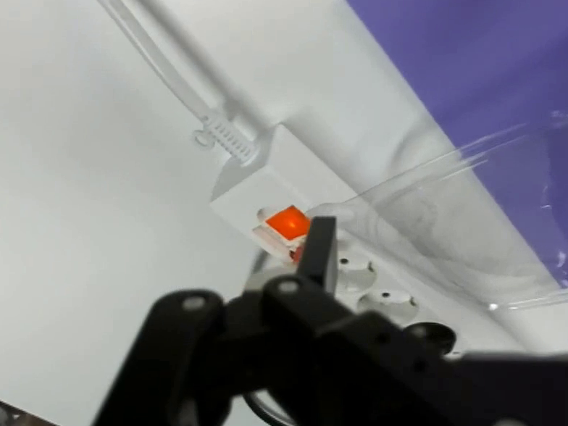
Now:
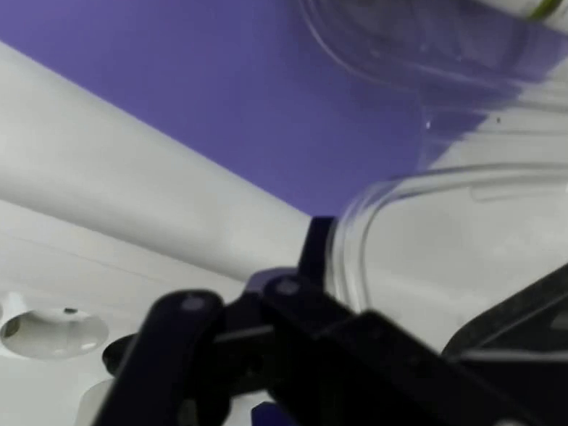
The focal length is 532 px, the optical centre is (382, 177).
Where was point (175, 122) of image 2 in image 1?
[501, 190]
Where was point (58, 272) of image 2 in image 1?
[411, 268]
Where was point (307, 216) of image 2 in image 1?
[545, 271]
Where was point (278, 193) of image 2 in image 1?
[536, 251]
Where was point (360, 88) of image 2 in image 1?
out of view
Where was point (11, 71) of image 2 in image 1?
[433, 142]
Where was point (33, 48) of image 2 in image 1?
[453, 133]
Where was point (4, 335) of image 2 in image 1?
[360, 299]
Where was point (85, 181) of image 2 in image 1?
[427, 213]
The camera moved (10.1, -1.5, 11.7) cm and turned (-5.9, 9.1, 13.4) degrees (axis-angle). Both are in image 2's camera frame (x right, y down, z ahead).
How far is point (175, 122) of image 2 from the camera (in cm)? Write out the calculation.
In image 1: (501, 190)
Lens distortion: small
With the camera's turn undone = (501, 190) rotated by (5.9, -9.1, -13.4) degrees = (409, 118)
Parallax in x = 409 − 175 = 234 px
Pixels from centre = 409 − 382 = 27 px
Depth = (focal length × move right − pixels from centre × move ahead) / parallax = (532 × 10.1 − 27 × 11.7) / 234 = (5373.2 − 315.9) / 234 = 5057.3 / 234 = 21.6 cm
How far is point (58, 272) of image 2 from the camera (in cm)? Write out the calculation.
In image 1: (411, 268)
Lens distortion: small
With the camera's turn undone = (411, 268) rotated by (5.9, -9.1, -13.4) degrees = (341, 214)
Parallax in x = 341 − 58 = 283 px
Pixels from centre = 341 − 382 = -41 px
Depth = (focal length × move right − pixels from centre × move ahead) / parallax = (532 × 10.1 − (-41) × 11.7) / 283 = (5373.2 − (-479.7)) / 283 = 5852.9 / 283 = 20.7 cm
